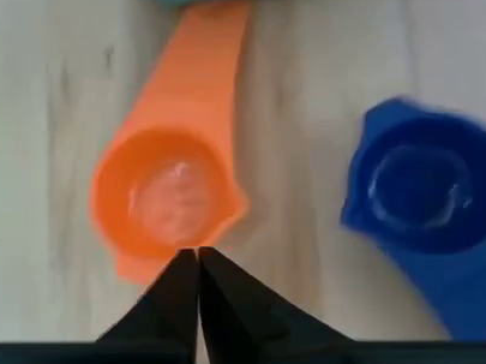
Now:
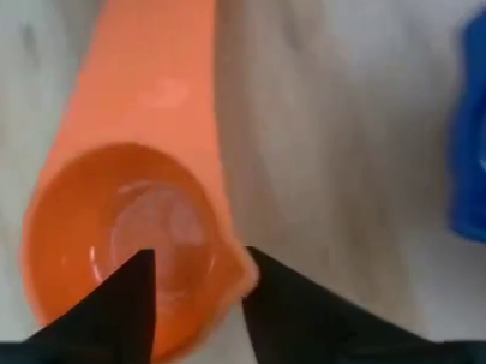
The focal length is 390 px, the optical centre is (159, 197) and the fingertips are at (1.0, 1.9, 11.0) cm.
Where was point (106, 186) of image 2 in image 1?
[152, 155]
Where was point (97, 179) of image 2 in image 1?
[148, 149]
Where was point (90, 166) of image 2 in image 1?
[147, 140]
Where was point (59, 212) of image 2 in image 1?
[120, 165]
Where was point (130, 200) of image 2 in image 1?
[165, 165]
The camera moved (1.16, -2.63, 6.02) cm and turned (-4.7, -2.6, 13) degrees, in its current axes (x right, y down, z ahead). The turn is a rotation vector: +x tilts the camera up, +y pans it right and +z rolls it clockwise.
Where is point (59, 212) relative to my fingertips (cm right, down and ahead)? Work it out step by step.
Match in image 1: (120, 165)
Lens distortion: small
Without the rotation = (120, 165) rotated by (4.7, 2.6, -13) degrees = (128, 141)
Disparity in y = 141 − 212 = -71 px
Pixels from centre = 141 − 197 = -56 px
Depth = (focal length × move down − pixels from centre × move ahead) ÷ disparity = (390 × (-2.63) − (-56) × 6.02) ÷ (-71) = (-1025.7 − (-337.12)) ÷ (-71) = -688.58 ÷ (-71) = 9.7 cm
Right of the camera = (x − centre x) × depth ÷ focal length = (59 − 159) × 9.7 ÷ 390 = -2.5 cm
Down from the camera = (y − centre y) × depth ÷ focal length = (212 − 197) × 9.7 ÷ 390 = 0.4 cm
Offset = (right, down, depth) − fingertips = (-2.5, 0.4, 9.7) − (1.0, 1.9, 11.0) = (-3.5, -1.5, -1.3) cm
Would the fingertips close on that exact spot? no
